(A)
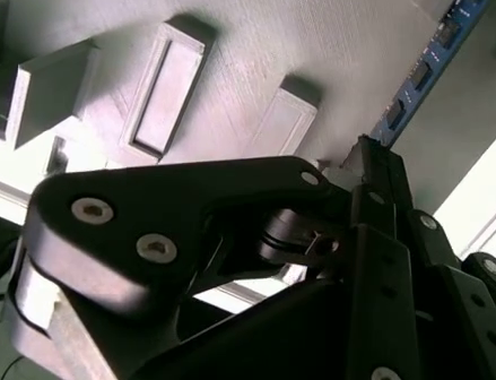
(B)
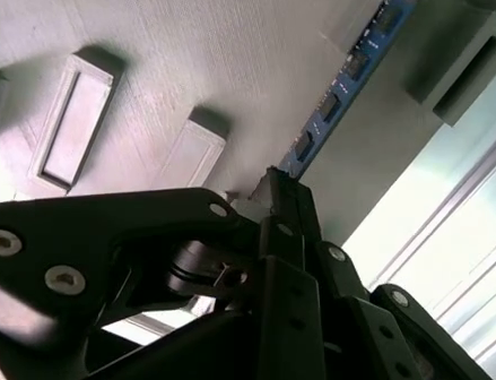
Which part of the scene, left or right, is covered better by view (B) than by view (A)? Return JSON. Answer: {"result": "right"}
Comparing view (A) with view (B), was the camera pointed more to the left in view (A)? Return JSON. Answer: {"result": "yes"}
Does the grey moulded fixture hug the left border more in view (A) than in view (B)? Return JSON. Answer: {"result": "no"}
